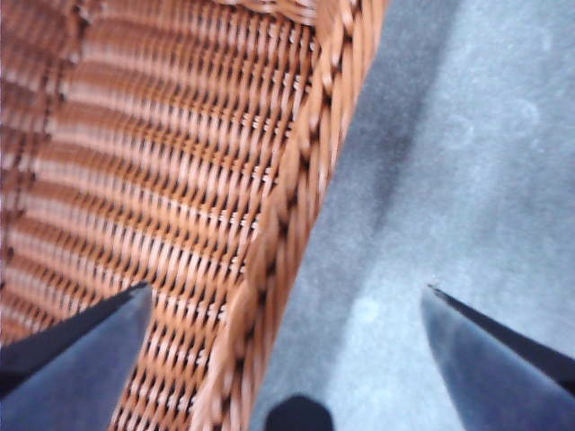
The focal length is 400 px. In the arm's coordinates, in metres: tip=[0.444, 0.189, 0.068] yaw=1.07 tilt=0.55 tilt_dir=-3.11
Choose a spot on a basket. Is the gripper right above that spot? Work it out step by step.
Basket: pixel (174, 129)
Where the gripper would land: (294, 292)
Error right in the image ~ -0.069 m
Error up in the image ~ 0.070 m
Image right, in the arm's axes = (cos(yaw), sin(yaw)) = (cos(1.07), sin(1.07)) = (0.480, 0.877)
Image up, in the arm's axes = (-sin(yaw), cos(yaw)) = (-0.877, 0.480)
Move = error right * image right + error up * image up = -0.069 * (0.480, 0.877) + 0.070 * (-0.877, 0.480) = (-0.095, -0.027) m
Goal = tip + move = (0.444, 0.189) + (-0.095, -0.027) = (0.349, 0.162) m
Distance to move = sqrt((-0.095)**2 + (-0.027)**2) = 0.099 m
Lined up (within 0.02 m)? 0.099 >= 0.02, so no
